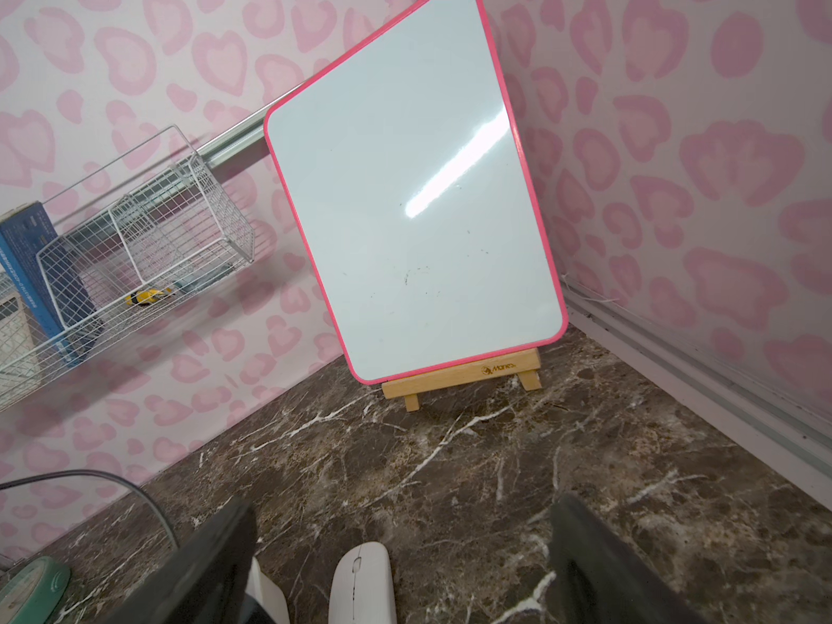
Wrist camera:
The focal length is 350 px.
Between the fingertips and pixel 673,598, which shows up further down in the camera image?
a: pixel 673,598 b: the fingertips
a
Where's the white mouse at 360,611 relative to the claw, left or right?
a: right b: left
b
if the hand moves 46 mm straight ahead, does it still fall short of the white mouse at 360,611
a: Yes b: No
a
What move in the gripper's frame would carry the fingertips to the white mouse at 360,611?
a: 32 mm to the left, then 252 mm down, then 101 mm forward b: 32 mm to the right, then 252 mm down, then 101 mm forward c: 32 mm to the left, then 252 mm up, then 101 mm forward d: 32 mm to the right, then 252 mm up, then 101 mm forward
a
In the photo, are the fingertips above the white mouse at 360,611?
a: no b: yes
b
